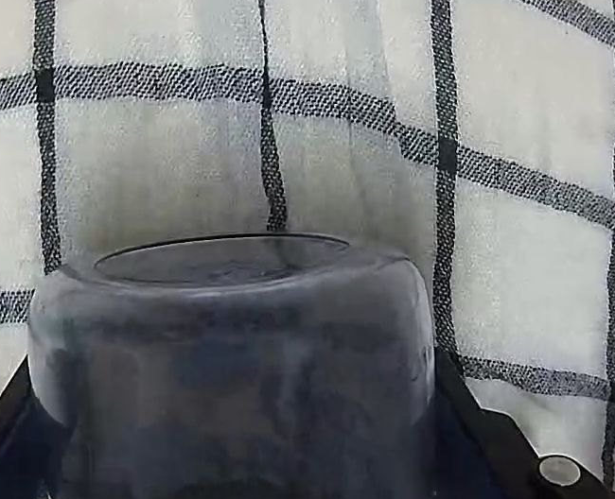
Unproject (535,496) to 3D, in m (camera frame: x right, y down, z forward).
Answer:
(0.034, 0.036, 0.075)

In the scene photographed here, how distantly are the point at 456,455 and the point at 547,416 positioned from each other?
75 millimetres

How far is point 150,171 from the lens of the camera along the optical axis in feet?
0.43

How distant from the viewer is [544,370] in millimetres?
150

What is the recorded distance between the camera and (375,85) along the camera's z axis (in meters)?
0.14

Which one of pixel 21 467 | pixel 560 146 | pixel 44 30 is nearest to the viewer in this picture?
pixel 21 467

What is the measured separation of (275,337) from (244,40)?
77mm

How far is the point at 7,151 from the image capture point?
12.4 centimetres

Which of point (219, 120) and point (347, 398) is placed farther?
point (219, 120)

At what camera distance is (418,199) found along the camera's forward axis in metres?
0.14

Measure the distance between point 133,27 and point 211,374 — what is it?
3.41 inches

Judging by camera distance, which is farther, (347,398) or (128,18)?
(128,18)

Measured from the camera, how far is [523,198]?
0.474ft

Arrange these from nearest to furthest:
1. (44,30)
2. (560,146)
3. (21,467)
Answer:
1. (21,467)
2. (44,30)
3. (560,146)

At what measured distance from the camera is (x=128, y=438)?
0.08 metres

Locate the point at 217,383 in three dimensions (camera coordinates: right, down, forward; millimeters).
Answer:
(-13, 20, 83)

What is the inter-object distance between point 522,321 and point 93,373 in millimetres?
111

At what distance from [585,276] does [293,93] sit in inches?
3.71

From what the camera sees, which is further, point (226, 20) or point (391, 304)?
point (226, 20)

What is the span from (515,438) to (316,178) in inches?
2.94

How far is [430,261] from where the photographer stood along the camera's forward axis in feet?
0.47

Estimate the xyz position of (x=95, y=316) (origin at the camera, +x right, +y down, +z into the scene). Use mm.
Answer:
(-32, 11, 84)

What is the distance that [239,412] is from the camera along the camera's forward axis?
84 mm
